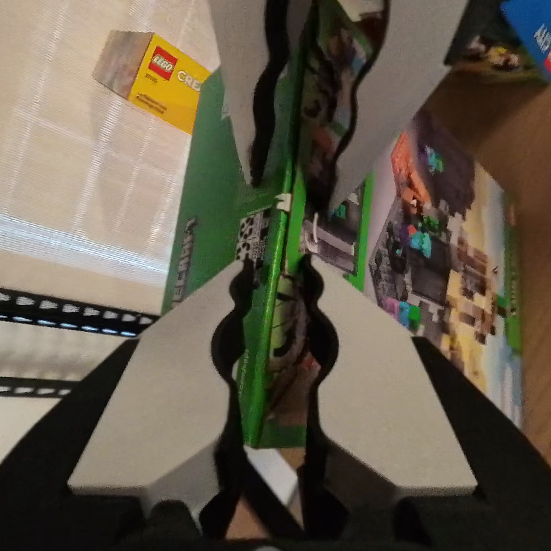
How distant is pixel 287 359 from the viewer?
141mm

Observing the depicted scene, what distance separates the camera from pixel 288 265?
0.145 meters

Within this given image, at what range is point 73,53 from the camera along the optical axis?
521mm

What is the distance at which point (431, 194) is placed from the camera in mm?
238

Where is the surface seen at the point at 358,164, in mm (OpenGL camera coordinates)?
(30, 39, -140)

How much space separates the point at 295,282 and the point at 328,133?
0.069m

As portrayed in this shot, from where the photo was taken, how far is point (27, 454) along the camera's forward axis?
0.224 ft

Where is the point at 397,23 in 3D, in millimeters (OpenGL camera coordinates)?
(34, 69, -112)

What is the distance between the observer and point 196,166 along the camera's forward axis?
0.220 metres

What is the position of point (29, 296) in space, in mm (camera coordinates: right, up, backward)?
(-352, -32, -571)

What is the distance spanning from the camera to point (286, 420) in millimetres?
138

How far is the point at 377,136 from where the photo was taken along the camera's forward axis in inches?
5.22

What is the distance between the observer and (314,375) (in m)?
0.150
